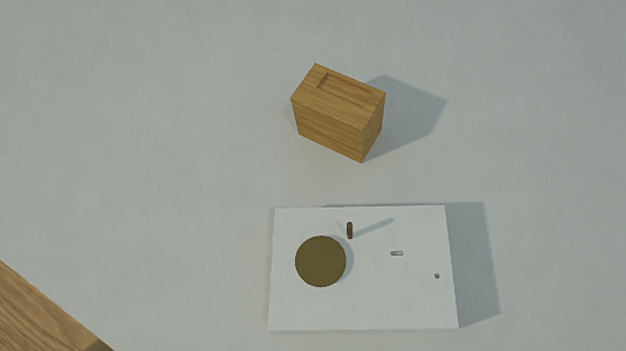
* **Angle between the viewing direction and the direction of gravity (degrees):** 27
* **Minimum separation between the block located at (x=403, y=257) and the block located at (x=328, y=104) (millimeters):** 66
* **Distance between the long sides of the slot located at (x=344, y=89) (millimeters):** 21
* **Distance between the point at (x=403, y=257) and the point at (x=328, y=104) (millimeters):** 158
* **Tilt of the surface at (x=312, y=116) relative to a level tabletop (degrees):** 90
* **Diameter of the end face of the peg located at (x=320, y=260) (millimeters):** 44
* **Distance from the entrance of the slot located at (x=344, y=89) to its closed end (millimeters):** 4
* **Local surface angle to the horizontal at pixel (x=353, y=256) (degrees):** 0
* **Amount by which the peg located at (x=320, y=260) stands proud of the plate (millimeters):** 6
